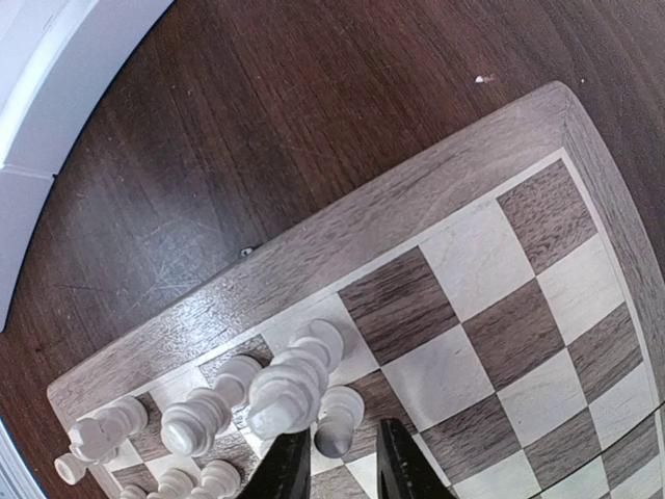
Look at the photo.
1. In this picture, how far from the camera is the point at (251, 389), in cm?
7.2 centimeters or so.
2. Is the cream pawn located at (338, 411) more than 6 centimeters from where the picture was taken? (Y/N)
Y.
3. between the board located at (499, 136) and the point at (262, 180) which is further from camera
The farther one is the point at (262, 180).
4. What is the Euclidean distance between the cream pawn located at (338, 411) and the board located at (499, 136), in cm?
Somewhere around 10.3 centimeters.
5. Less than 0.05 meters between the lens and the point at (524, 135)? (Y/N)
N.
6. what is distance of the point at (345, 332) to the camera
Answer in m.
0.114 meters, roughly.
